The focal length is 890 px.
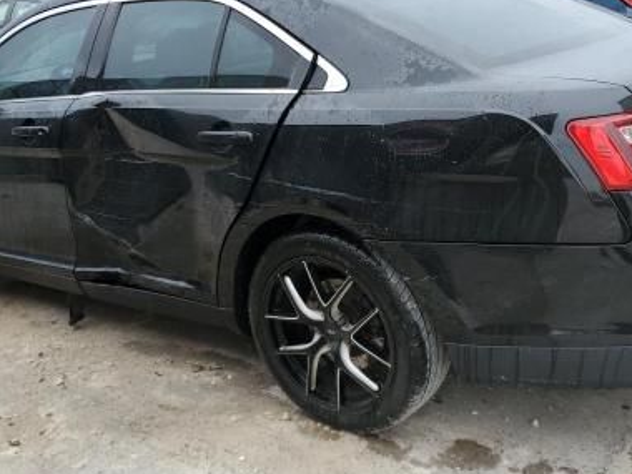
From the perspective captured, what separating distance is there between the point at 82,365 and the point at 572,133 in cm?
246

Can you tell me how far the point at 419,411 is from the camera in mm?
3313

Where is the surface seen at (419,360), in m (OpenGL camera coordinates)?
(0.33, -0.39, -2.86)

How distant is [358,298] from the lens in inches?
119

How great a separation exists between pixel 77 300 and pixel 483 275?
2.41 meters

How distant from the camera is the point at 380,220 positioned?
2.77 meters

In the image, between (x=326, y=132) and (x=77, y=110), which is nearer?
(x=326, y=132)

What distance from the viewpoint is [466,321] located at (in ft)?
8.96

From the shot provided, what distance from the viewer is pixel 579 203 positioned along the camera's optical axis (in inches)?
96.4

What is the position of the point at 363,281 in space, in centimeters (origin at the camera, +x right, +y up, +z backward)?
(15, -15, -290)

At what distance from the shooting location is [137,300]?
12.2 feet

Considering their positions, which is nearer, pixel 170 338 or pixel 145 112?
pixel 145 112

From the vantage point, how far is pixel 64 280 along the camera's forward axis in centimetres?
401

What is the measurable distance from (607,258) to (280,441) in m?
1.36

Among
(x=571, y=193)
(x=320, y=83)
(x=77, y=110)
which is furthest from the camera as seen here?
(x=77, y=110)

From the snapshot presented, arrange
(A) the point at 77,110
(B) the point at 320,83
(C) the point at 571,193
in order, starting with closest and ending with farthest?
(C) the point at 571,193
(B) the point at 320,83
(A) the point at 77,110

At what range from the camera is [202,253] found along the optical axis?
11.0 feet

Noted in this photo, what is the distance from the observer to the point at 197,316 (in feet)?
11.5

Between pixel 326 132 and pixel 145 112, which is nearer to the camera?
pixel 326 132

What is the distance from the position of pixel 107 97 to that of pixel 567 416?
217cm

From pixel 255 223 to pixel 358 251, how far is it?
0.44 metres

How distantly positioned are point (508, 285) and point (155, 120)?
59.9 inches

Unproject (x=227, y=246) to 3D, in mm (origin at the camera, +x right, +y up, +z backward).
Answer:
(-325, -36, -3255)
